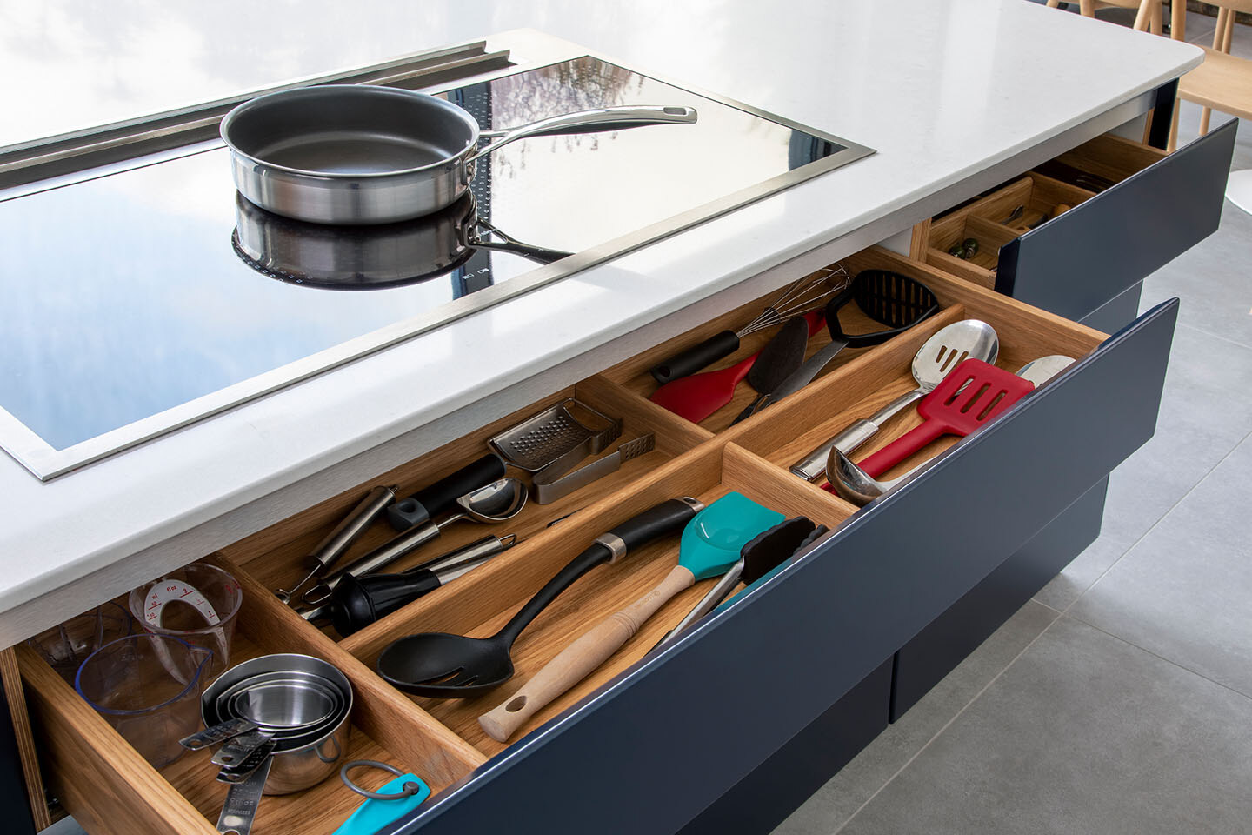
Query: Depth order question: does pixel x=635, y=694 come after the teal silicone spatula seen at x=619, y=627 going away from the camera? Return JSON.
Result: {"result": false}
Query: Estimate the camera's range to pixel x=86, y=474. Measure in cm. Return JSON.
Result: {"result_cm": 113.7}
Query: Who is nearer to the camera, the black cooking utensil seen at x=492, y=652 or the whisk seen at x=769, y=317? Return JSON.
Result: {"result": "black cooking utensil"}
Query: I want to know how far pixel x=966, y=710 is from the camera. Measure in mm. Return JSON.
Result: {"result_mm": 1840}
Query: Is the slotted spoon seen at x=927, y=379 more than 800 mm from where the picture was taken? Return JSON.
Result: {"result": true}
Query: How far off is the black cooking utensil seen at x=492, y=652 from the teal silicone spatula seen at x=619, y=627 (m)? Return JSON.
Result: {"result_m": 0.093}
